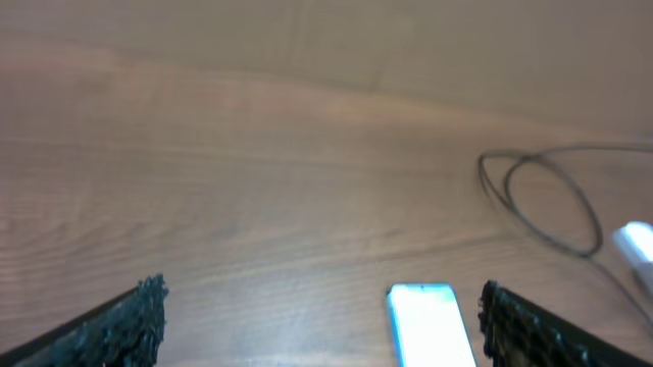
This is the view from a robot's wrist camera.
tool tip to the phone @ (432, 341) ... 0.267 m.
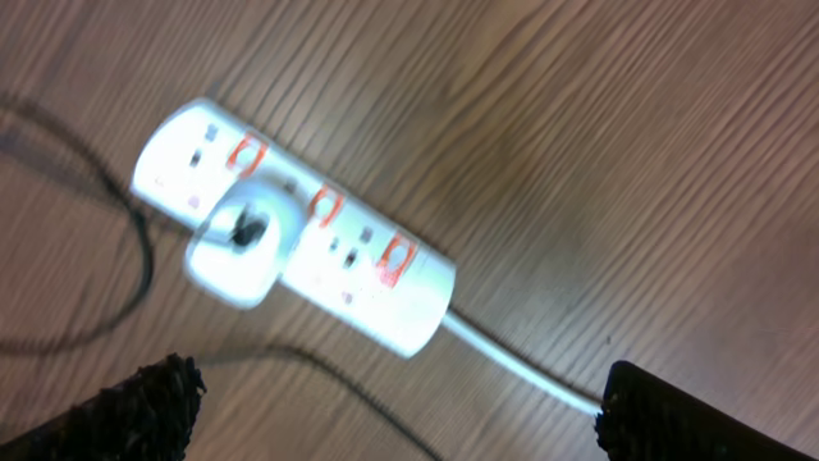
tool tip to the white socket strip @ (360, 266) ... 0.168 m.
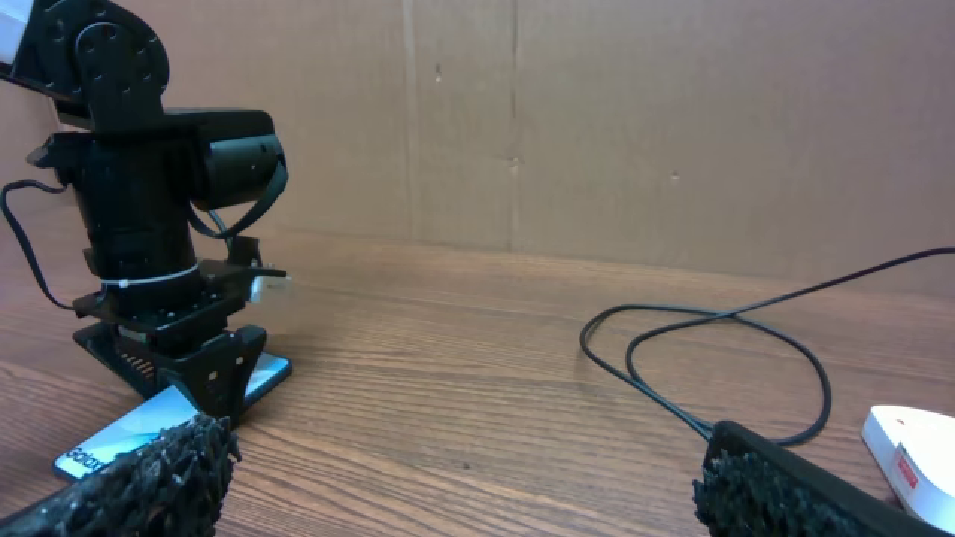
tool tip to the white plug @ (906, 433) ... 0.361 m.
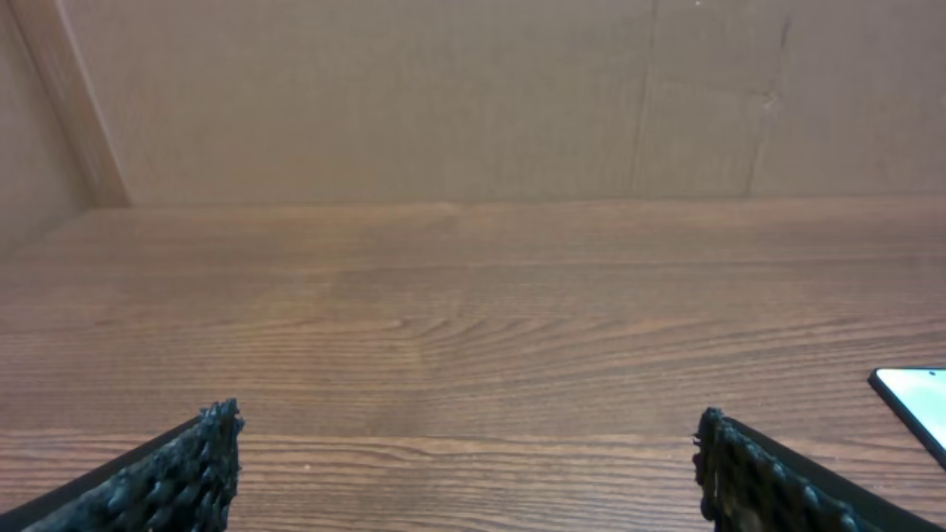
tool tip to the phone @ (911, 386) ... 0.358 m.
